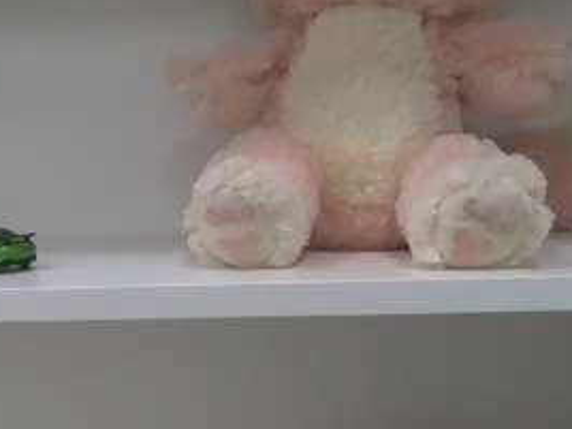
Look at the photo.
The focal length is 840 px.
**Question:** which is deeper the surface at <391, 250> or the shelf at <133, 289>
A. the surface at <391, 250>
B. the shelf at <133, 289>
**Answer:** A.

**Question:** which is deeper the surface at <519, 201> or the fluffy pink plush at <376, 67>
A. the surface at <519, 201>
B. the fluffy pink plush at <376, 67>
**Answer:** B.

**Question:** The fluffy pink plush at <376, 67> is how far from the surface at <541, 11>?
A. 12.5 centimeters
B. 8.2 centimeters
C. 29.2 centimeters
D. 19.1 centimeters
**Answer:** D.

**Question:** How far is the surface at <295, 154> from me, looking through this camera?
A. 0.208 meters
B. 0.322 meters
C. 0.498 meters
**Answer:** C.

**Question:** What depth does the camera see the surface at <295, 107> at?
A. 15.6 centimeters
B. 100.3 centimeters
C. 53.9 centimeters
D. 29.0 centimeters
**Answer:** C.

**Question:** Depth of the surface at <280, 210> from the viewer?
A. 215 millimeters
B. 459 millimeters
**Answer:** B.

